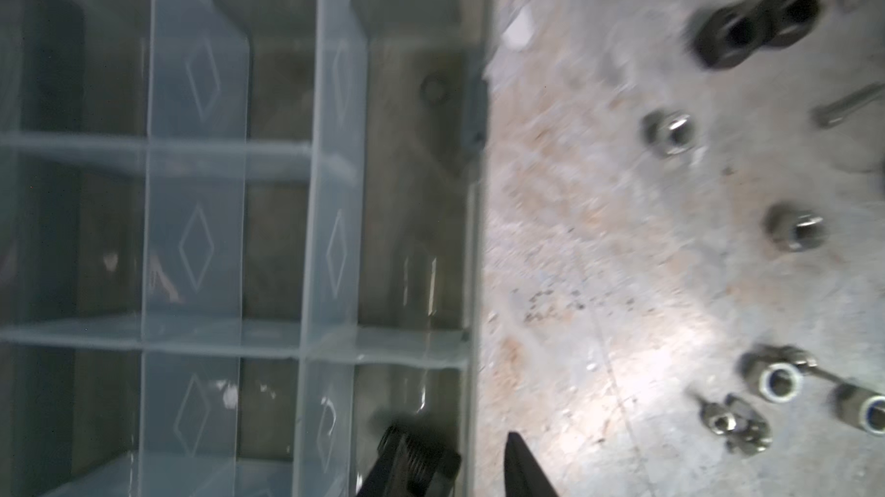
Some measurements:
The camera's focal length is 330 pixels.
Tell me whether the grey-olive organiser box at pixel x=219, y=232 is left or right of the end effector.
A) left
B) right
A

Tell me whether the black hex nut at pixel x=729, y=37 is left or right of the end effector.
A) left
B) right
B

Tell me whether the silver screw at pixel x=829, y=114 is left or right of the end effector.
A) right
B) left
A

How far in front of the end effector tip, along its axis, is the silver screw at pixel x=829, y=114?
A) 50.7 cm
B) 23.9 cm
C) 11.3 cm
C

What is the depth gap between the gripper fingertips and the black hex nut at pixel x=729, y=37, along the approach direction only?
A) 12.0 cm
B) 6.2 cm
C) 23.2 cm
A

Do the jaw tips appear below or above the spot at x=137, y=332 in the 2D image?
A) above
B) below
B

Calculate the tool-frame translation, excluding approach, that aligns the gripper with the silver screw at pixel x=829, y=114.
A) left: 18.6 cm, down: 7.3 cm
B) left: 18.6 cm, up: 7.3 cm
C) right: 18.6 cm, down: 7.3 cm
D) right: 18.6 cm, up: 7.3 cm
D

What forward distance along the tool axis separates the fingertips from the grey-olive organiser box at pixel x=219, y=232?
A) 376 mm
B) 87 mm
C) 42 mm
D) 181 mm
B

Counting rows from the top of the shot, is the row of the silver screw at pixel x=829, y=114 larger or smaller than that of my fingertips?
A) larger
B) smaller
B

